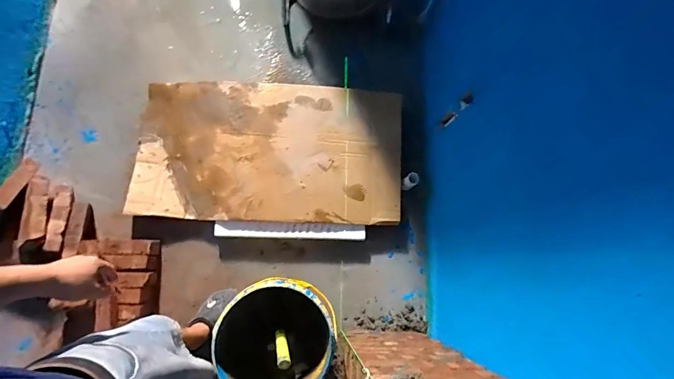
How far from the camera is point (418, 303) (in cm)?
135.5

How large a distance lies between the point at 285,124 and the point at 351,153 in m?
0.262

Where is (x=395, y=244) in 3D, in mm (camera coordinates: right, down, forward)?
(221, 208, 1400)

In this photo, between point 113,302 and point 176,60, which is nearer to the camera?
point 113,302

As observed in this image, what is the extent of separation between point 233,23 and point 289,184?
2.333 feet

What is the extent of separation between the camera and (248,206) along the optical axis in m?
1.283

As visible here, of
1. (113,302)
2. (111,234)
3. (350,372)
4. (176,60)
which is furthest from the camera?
(176,60)

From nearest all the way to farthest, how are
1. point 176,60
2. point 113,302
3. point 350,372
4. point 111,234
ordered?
point 350,372 < point 113,302 < point 111,234 < point 176,60

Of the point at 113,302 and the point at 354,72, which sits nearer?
the point at 113,302

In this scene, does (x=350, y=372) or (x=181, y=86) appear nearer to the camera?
(x=350, y=372)

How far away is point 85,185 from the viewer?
50.75 inches

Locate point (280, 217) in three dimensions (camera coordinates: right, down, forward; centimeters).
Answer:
(-19.9, 9.9, 129.6)

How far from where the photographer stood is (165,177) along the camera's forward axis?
1.304 m

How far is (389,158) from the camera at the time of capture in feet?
4.463

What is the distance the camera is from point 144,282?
3.896 ft

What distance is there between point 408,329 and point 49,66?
63.36 inches

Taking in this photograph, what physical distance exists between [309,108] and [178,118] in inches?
20.01

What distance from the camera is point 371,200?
133.1cm

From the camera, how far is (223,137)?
1.308 m

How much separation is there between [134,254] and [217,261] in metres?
0.260

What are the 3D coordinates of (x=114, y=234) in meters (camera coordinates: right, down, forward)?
(-0.782, 0.158, 1.296)

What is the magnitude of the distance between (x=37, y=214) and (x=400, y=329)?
1224mm

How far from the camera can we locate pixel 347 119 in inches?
54.89
